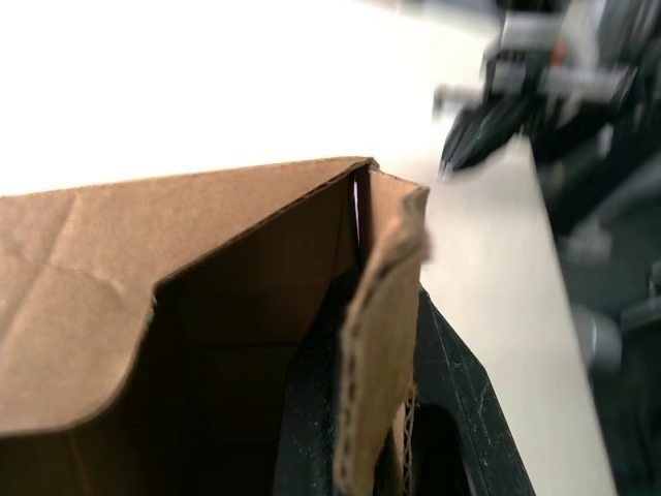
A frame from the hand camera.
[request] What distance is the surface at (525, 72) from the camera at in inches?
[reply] 9.7in
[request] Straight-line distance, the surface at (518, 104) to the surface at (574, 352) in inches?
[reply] 7.3in
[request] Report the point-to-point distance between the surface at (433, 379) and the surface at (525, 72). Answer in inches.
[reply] 9.6in
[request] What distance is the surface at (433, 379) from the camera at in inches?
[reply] 2.5in
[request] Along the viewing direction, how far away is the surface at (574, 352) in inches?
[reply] 11.7in
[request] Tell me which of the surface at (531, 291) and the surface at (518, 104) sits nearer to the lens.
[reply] the surface at (518, 104)
